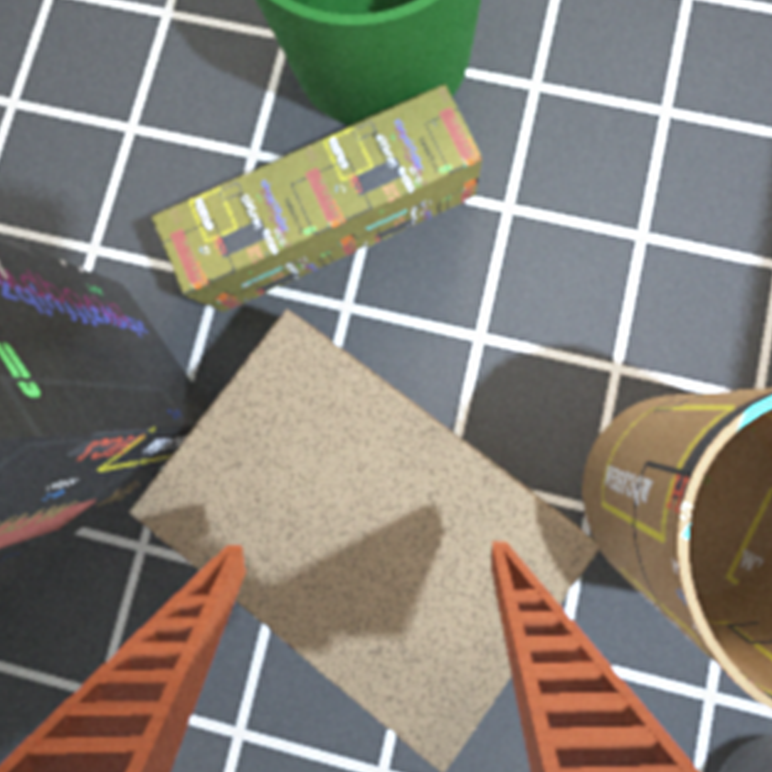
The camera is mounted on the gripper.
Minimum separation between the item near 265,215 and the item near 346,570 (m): 0.02
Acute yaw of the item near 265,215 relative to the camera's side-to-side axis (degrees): 25
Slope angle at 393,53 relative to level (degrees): 87
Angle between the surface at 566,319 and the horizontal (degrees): 0
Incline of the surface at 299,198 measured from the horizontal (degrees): 0
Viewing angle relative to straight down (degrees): 6
